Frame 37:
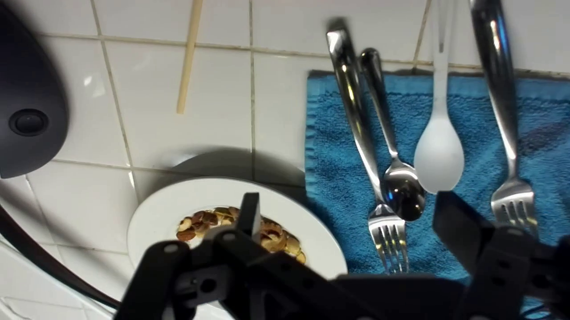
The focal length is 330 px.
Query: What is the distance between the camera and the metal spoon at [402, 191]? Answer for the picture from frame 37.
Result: Roughly 0.246m
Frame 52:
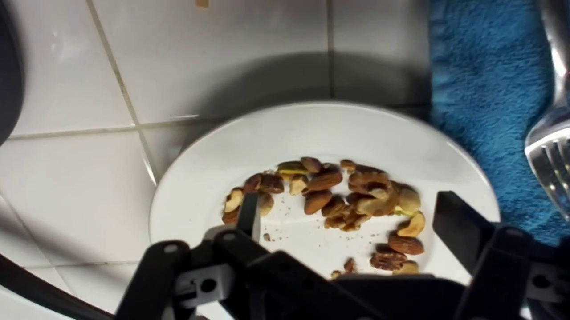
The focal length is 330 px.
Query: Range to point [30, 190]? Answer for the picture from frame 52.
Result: Roughly 0.215m
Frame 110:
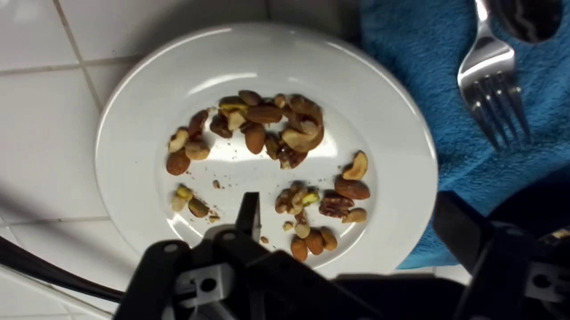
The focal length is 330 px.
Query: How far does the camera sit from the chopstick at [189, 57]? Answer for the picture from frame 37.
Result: Roughly 0.232m
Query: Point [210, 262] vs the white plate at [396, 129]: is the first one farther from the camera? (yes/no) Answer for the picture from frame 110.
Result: No
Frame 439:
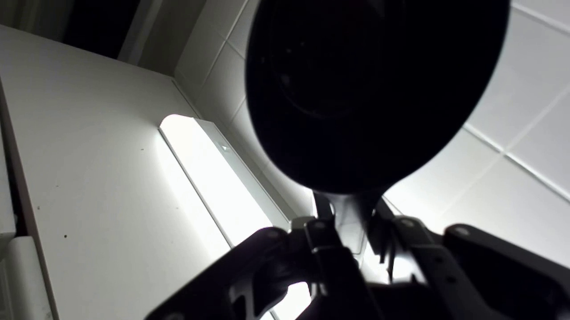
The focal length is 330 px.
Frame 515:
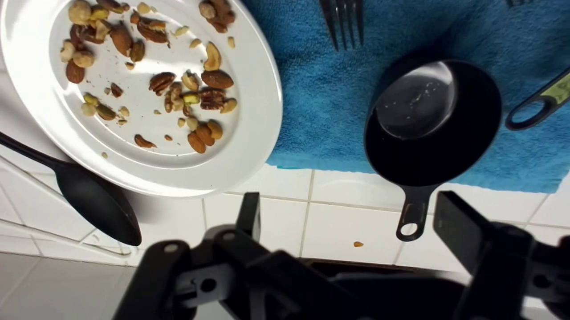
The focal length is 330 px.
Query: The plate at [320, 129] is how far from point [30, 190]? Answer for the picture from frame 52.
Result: Roughly 0.197m
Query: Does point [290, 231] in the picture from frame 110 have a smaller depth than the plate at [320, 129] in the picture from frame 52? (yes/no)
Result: No
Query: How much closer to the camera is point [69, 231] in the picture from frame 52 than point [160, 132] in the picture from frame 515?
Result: 0.048m
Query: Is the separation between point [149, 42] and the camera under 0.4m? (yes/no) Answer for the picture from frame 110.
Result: Yes
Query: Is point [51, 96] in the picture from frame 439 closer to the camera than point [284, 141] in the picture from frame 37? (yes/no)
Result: No
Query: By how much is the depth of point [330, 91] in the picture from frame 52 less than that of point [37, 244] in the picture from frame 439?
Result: 0.078m
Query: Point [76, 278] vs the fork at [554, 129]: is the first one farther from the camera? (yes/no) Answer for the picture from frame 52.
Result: Yes
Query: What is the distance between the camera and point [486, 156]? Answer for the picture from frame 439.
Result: Roughly 0.326m
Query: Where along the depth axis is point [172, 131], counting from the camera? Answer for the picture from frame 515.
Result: Roughly 0.279m
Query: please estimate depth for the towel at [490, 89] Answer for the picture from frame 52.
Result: Roughly 0.153m
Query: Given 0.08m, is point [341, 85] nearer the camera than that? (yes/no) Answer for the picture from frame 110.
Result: No
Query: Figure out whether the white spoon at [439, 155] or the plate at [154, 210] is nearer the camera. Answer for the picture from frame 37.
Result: The white spoon
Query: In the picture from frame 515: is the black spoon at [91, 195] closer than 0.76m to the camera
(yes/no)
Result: Yes
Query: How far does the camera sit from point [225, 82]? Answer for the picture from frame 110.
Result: Roughly 0.171m
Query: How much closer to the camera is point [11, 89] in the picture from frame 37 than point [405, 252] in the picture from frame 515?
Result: 0.127m
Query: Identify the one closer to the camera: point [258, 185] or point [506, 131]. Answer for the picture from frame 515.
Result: Point [506, 131]
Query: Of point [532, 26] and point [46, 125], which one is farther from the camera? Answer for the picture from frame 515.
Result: Point [46, 125]
